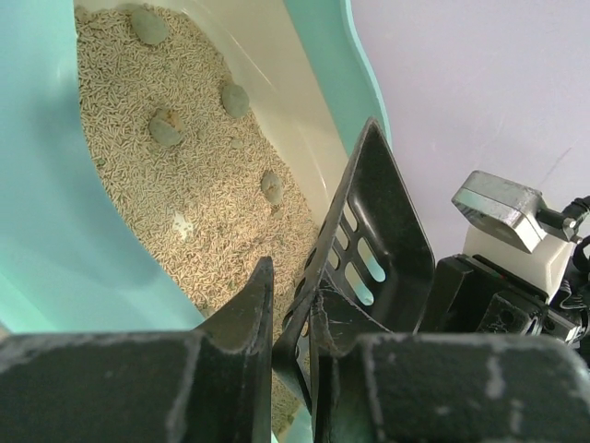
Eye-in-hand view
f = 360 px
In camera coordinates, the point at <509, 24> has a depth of 20.0 inches.
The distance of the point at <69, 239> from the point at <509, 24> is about 24.2 inches.
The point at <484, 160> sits 25.5 inches from the camera.
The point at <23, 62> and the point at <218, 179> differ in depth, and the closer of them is the point at <23, 62>.
